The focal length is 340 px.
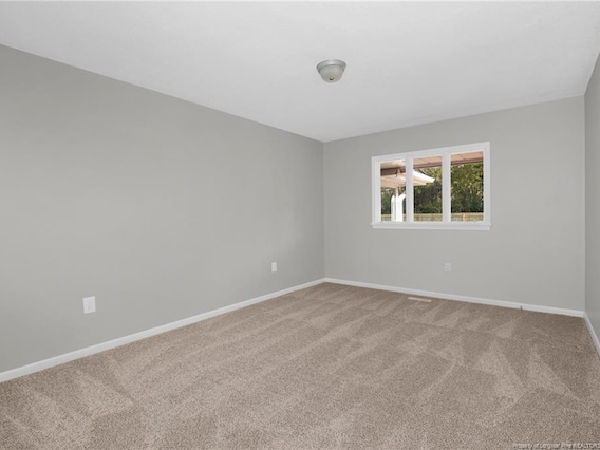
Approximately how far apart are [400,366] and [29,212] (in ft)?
9.40

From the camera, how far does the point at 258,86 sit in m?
3.07

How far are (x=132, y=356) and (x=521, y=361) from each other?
2913 mm

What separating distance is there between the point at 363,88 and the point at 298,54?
93 centimetres

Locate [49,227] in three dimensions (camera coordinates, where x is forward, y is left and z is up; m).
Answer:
(2.44, 1.86, -0.02)

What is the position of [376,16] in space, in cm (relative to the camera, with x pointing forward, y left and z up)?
(204, -46, 125)

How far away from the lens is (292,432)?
1.71 meters

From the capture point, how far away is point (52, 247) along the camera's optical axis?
8.06ft

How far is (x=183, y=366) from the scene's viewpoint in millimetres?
2446

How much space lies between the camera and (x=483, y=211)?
4.13 meters

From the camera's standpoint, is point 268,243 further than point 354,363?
Yes

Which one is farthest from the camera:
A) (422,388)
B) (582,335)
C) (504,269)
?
(504,269)

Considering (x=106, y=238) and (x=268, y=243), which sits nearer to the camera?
(x=106, y=238)

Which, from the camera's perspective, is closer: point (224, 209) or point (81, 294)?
point (81, 294)

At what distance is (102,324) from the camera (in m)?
2.75

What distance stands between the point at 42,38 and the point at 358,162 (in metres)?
3.85

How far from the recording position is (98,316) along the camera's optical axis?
2.72 m

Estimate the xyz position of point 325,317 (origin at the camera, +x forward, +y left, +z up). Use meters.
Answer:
(3.59, -0.27, -0.98)

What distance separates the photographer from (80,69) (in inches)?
102

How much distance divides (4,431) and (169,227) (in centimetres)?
189

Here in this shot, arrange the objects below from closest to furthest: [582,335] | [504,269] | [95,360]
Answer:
[95,360] → [582,335] → [504,269]

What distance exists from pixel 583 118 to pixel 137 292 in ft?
15.1

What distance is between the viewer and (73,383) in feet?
7.17
